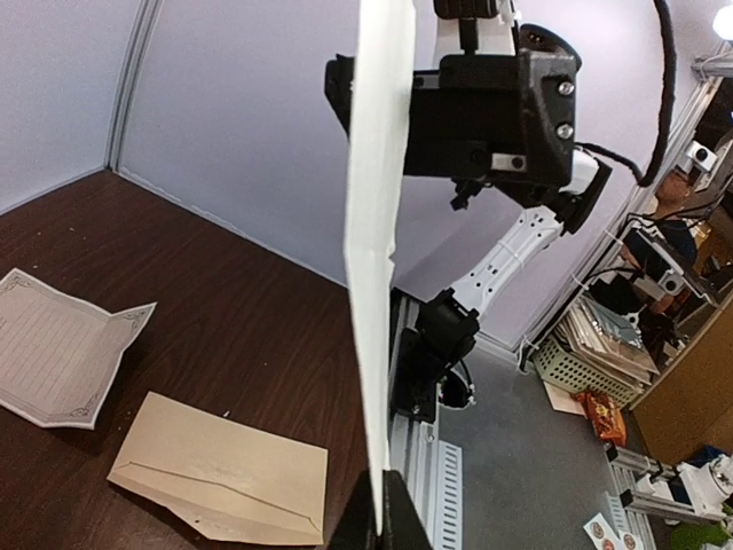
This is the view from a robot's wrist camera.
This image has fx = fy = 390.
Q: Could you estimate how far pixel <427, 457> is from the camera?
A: Around 477 millimetres.
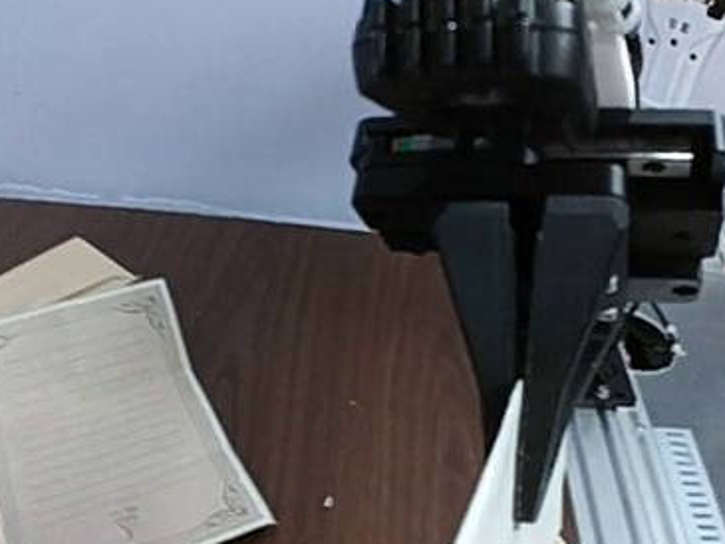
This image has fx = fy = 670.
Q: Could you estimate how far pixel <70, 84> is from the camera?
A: Around 726 millimetres.
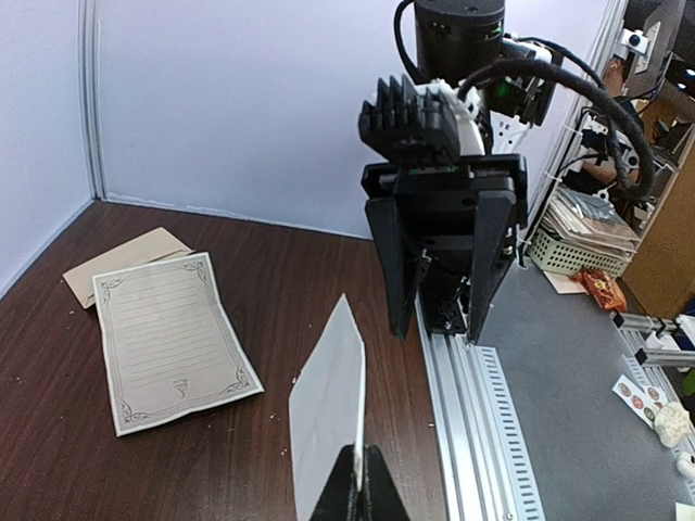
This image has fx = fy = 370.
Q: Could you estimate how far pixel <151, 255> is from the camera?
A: Around 571 millimetres.
